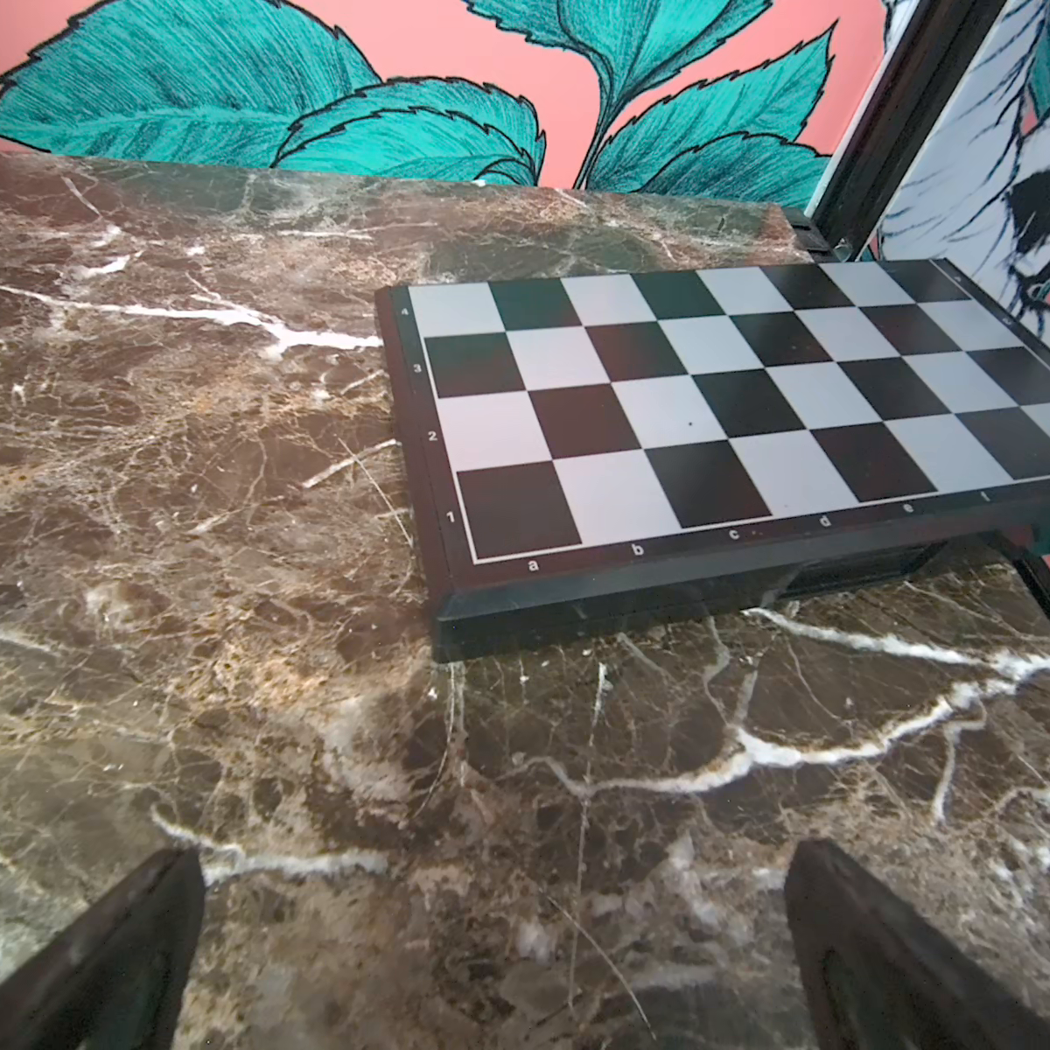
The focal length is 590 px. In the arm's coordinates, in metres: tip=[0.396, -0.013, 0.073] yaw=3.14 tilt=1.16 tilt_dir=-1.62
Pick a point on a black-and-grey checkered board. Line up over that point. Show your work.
Black-and-grey checkered board: pixel (743, 409)
Going straight down, the gripper lands at: (461, 936)
Gap right in the picture ≈ 0.097 m
Gap up in the picture ≈ 0.151 m
Picture right, in the arm's axes = (cos(yaw), sin(yaw)) = (cos(3.14), sin(3.14)) = (-1.000, 0.002)
Picture up, in the arm's axes = (-sin(yaw), cos(yaw)) = (-0.002, -1.000)
Move = gap right × picture right + gap up × picture up = 0.097 × (-1.000, 0.002) + 0.151 × (-0.002, -1.000) = (-0.097, -0.151) m
New position = tip + move = (0.396, -0.013) + (-0.097, -0.151) = (0.299, -0.164) m
Distance to move = √((-0.097)² + (-0.151)²) = 0.179 m
Already lined up (within 0.02 m)? 0.179 ≥ 0.02, so no
